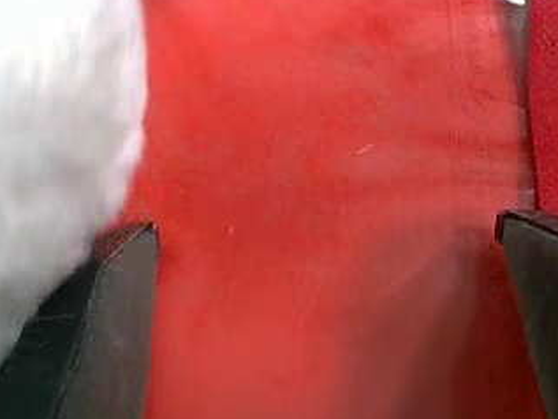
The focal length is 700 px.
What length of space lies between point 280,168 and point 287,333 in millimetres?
27

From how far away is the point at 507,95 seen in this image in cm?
12.2

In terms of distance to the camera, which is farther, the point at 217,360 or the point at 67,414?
the point at 217,360

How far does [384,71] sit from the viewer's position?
0.402 feet

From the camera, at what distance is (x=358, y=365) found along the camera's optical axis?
0.101 meters

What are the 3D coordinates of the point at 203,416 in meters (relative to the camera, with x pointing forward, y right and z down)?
(0.097, -0.010, 0.028)

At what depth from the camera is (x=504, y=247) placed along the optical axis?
0.346 feet

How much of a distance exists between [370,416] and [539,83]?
65 mm

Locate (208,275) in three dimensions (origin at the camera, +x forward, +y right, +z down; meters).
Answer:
(0.105, -0.011, 0.010)

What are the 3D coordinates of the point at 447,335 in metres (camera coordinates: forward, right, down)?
(0.104, 0.025, 0.018)

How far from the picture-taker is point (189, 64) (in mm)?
118

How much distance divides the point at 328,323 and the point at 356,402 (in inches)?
0.46

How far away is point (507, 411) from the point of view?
100 mm

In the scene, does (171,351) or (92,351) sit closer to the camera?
(92,351)

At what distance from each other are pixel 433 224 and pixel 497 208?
0.037ft

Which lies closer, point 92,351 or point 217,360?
point 92,351

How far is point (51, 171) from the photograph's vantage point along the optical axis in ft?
0.207

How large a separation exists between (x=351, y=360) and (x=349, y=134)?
0.122 ft

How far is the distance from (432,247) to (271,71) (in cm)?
4.0

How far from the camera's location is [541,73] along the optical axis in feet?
0.404

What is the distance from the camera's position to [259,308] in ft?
0.339
